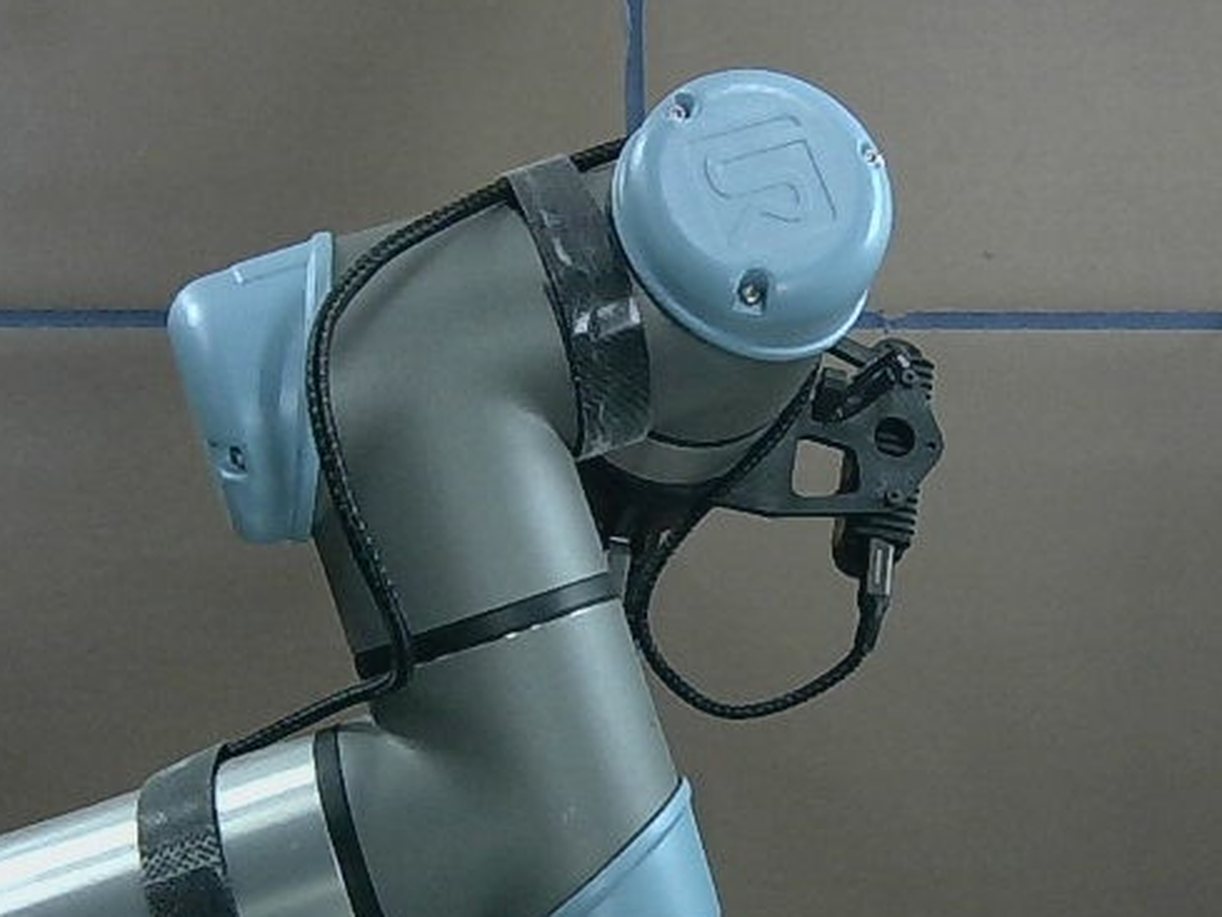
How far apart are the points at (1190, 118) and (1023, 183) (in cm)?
10.1
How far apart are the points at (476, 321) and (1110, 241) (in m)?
0.55
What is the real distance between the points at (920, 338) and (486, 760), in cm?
50.3
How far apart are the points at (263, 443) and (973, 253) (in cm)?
55.4
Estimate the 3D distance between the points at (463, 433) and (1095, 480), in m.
0.49
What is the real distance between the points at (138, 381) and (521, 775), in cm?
51.6
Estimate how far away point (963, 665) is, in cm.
83.3
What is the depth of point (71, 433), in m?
0.88
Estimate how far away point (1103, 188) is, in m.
0.93
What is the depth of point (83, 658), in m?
0.83
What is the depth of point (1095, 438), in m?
0.88
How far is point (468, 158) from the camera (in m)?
0.93
